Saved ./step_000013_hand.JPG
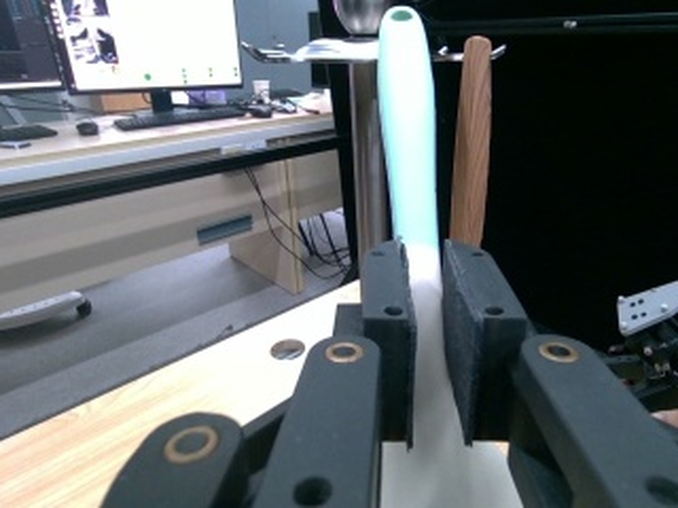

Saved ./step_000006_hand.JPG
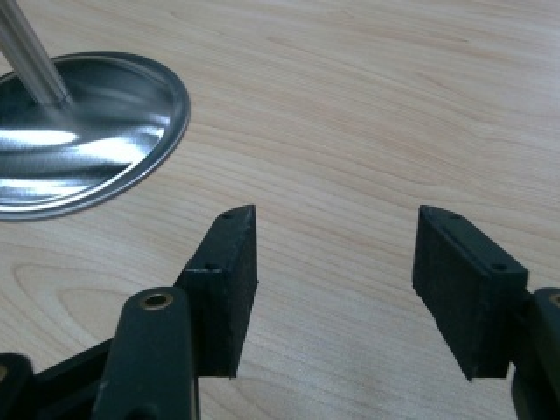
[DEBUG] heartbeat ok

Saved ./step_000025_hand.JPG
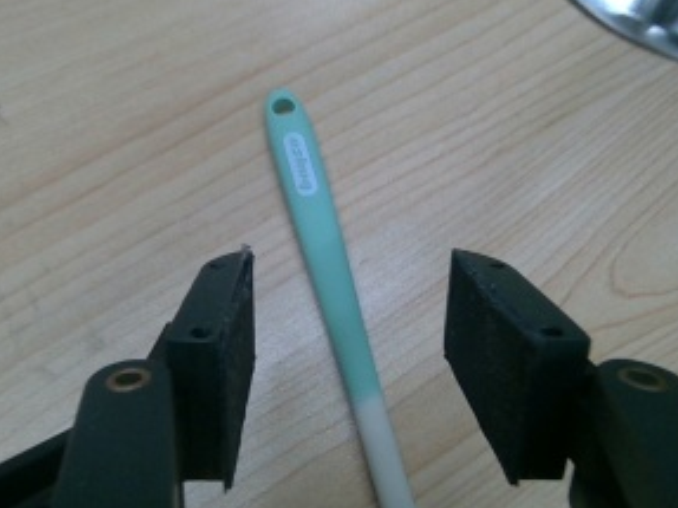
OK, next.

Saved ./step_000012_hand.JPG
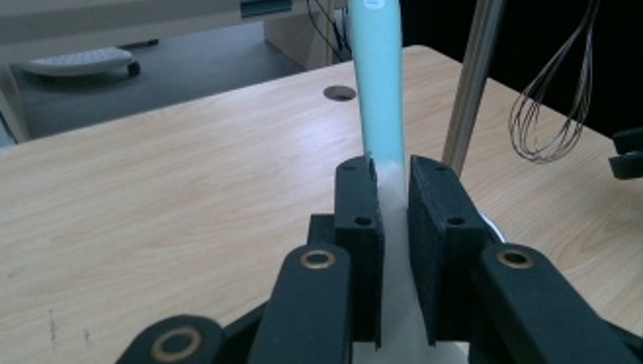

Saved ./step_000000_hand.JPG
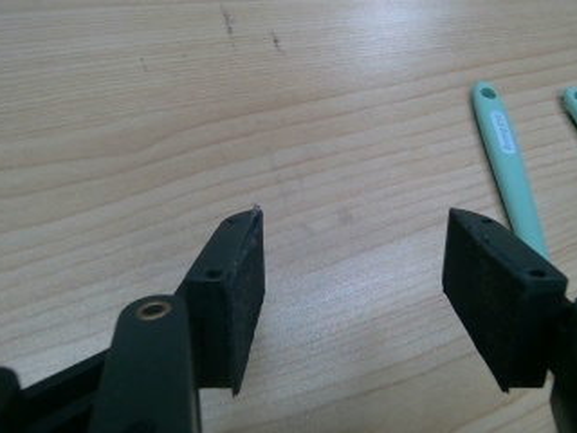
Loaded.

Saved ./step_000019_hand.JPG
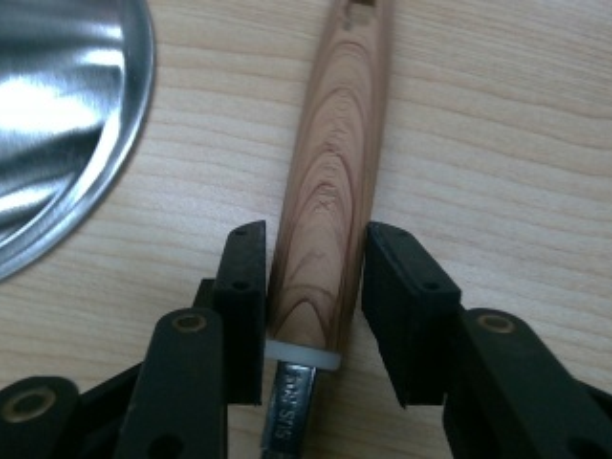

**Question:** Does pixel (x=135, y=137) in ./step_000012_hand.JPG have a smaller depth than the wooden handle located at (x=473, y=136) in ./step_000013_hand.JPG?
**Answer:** no

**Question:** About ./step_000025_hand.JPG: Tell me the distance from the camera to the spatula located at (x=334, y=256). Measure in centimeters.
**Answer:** 15.5 cm

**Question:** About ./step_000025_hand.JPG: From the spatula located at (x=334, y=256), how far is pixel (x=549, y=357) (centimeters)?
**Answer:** 8.9 cm

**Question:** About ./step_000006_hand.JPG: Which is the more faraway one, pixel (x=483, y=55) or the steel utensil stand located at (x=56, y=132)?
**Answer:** pixel (x=483, y=55)

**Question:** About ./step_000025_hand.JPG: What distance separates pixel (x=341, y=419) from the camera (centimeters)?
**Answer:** 14.3 cm

